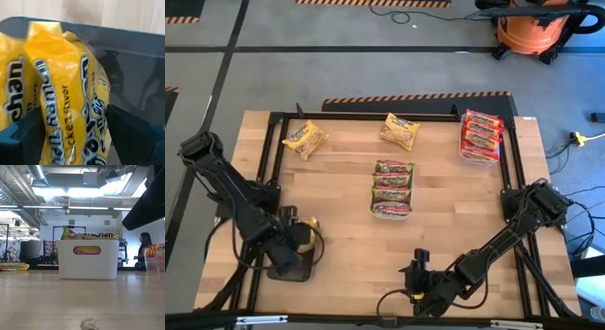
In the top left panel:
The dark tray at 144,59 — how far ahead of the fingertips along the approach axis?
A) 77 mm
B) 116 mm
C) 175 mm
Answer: A) 77 mm
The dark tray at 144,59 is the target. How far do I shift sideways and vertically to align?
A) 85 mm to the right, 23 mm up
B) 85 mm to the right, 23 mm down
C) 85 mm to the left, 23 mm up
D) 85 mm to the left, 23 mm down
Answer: A) 85 mm to the right, 23 mm up
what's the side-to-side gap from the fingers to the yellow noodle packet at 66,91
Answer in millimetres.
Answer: 8 mm to the left
